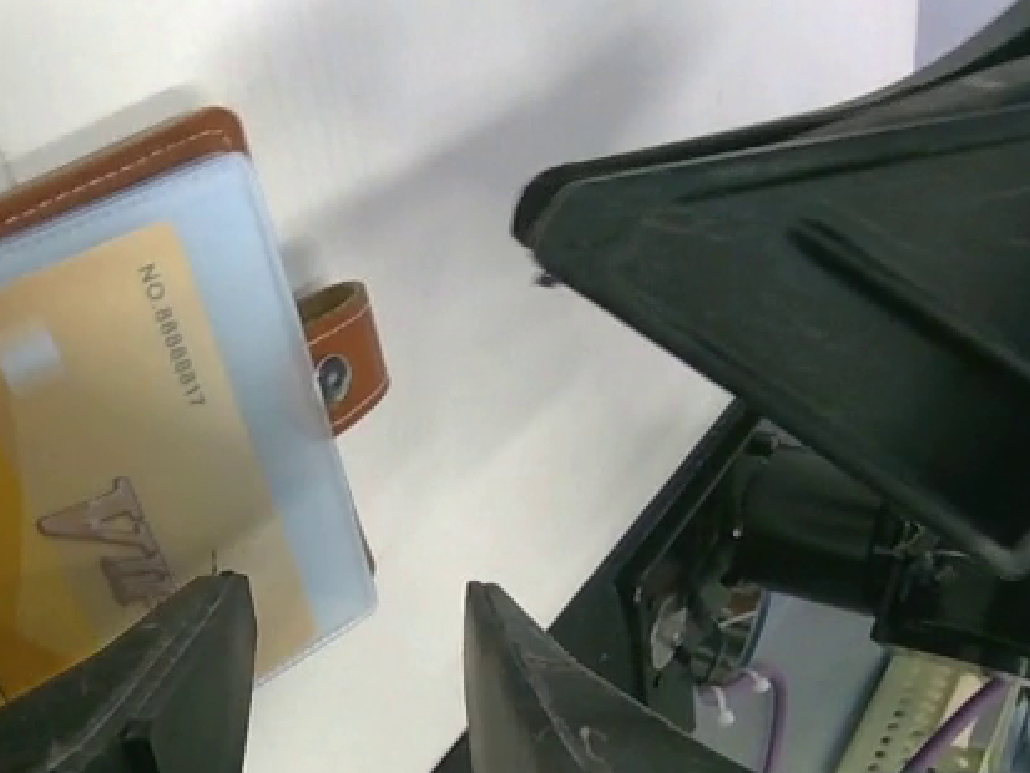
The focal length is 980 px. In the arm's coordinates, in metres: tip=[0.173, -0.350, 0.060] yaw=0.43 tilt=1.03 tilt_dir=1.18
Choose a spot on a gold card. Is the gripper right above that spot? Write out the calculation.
Gold card: at (48, 432)
Going straight down, the gripper lands at: (209, 546)
Error right in the picture ≈ -0.026 m
Error up in the picture ≈ 0.024 m
Picture right, in the arm's axes = (cos(yaw), sin(yaw)) = (cos(0.43), sin(0.43)) = (0.909, 0.417)
Picture up, in the arm's axes = (-sin(yaw), cos(yaw)) = (-0.417, 0.909)
Move = error right · picture right + error up · picture up = -0.026 · (0.909, 0.417) + 0.024 · (-0.417, 0.909) = (-0.034, 0.011) m
Target = tip + move = (0.173, -0.350) + (-0.034, 0.011) = (0.139, -0.339) m
Distance to move = √((-0.034)² + 0.011²) = 0.036 m
Lined up (within 0.02 m)? 0.036 ≥ 0.02, so no
